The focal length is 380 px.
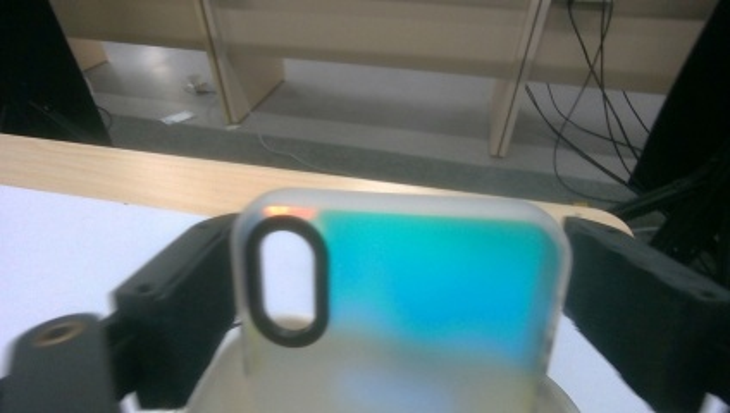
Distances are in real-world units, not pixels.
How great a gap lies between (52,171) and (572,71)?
1.452m

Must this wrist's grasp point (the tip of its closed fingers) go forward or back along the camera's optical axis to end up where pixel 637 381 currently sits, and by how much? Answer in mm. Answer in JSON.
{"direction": "back", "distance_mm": 37}

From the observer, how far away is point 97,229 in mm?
277

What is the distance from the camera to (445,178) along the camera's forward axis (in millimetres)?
1433

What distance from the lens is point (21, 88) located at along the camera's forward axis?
1.117 m

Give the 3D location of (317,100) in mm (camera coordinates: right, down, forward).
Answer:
(-243, -545, 1918)

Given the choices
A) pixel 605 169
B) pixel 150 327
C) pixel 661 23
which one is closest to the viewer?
pixel 150 327

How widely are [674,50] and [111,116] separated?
2.244 m

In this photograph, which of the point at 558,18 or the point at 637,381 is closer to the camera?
the point at 637,381

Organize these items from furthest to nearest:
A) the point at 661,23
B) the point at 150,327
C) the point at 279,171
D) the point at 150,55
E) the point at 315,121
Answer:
the point at 150,55
the point at 315,121
the point at 661,23
the point at 279,171
the point at 150,327

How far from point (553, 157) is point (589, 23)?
21.60 inches

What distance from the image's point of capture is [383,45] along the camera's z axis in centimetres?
138.1

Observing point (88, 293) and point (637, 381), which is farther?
point (88, 293)

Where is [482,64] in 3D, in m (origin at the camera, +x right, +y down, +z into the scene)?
(0.432, -0.522, 1.366)

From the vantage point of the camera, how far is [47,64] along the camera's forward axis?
1086 millimetres

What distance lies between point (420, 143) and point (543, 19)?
631 mm

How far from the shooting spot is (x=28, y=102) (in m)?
1.145

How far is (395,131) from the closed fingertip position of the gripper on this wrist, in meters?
1.625

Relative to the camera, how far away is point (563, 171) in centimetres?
150.5

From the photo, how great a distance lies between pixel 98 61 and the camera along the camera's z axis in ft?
7.268

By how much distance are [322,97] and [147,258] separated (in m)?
1.796

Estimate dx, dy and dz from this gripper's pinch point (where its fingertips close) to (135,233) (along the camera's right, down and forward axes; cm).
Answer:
(-17.8, 1.3, 16.2)

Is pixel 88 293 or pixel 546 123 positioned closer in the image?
pixel 88 293

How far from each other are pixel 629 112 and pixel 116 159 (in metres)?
1.943

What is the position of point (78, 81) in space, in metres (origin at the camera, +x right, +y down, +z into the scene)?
(-0.873, -0.382, 1.130)

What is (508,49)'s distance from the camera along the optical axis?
131.3 centimetres

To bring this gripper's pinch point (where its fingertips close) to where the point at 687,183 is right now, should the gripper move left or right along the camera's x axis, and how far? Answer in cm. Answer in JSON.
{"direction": "right", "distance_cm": 82.0}
